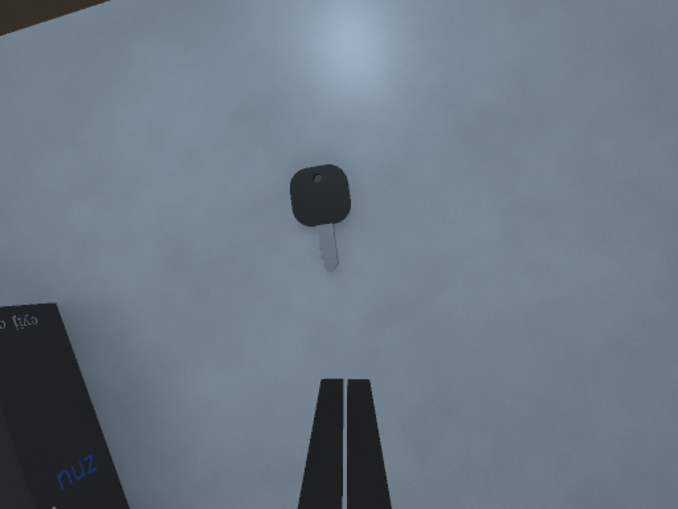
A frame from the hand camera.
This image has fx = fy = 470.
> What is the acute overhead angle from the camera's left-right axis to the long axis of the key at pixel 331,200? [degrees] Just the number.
82
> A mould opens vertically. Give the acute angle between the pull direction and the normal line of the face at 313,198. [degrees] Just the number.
0
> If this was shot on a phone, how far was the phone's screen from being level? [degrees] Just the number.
10
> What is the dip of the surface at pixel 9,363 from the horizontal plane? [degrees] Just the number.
90
